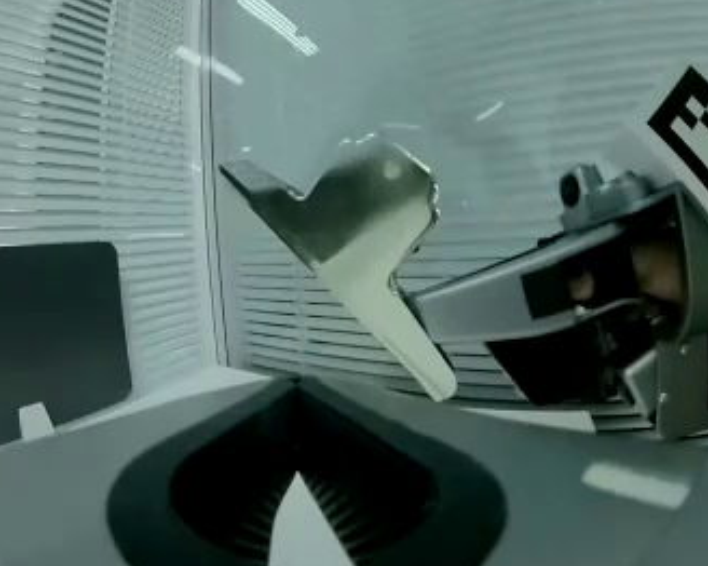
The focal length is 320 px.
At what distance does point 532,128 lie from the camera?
1.326ft

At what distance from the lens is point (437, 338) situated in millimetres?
154

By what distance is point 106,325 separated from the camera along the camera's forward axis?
1.229 ft

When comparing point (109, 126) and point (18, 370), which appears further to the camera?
point (109, 126)

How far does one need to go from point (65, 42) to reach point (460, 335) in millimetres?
611

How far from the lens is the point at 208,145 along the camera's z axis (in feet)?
1.872

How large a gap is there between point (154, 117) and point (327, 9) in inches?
14.80

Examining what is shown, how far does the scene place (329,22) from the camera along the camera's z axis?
0.463m

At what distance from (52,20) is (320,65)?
17.56 inches

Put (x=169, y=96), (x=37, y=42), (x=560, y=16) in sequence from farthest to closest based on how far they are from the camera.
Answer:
(x=169, y=96)
(x=560, y=16)
(x=37, y=42)

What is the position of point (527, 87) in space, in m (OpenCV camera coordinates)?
(0.259, -0.267, 0.394)

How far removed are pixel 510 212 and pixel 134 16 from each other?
71.7cm

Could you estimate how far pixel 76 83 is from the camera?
0.318 m

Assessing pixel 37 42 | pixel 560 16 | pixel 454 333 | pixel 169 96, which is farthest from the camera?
pixel 169 96

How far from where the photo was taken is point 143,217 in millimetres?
464

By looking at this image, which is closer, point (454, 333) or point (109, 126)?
point (454, 333)

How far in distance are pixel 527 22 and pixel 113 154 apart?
67.6 centimetres

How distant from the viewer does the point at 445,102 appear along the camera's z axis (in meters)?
0.435

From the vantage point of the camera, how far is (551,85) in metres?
0.382

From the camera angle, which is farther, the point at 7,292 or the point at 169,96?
the point at 169,96

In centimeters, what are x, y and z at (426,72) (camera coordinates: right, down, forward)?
(12.0, -31.7, 43.4)

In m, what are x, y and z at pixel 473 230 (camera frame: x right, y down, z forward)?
(0.174, -0.072, 0.459)

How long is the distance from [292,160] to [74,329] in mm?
429
